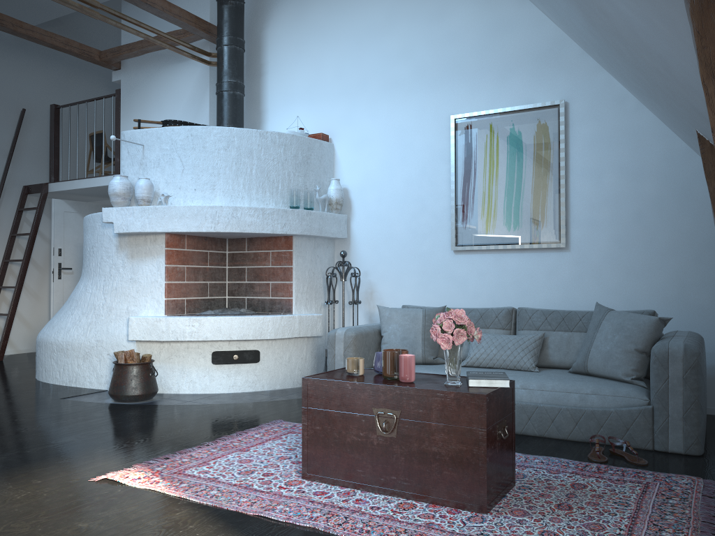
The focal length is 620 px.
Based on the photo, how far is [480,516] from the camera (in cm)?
251

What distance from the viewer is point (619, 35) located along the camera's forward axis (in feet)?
10.9

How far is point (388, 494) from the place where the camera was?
2.75 metres

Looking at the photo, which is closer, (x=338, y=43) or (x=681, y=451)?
(x=681, y=451)

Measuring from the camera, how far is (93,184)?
758 cm

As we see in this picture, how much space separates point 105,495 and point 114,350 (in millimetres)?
2882

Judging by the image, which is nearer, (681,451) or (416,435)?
(416,435)

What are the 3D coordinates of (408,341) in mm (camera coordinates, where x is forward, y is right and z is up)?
(4554, 377, -542)

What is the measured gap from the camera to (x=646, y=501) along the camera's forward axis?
2.67 metres

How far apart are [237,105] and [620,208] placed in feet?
12.2

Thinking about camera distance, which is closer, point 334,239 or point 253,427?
point 253,427

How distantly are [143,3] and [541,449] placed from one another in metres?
5.05

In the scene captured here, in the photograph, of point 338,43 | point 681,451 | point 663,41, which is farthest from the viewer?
point 338,43

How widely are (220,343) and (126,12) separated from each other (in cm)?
448

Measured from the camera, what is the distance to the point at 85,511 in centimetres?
256

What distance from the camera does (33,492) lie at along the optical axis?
9.16 ft

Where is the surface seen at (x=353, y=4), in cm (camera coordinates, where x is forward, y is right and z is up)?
(600, -4, 255)

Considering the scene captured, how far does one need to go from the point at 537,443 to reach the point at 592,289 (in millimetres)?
1686

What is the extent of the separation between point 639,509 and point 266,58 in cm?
551

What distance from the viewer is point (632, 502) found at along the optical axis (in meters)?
2.66

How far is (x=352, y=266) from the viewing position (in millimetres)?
5512

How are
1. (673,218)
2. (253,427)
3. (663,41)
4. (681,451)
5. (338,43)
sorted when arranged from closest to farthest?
(663,41)
(681,451)
(253,427)
(673,218)
(338,43)

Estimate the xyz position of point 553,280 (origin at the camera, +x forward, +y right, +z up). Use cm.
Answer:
(501, 158, -10)
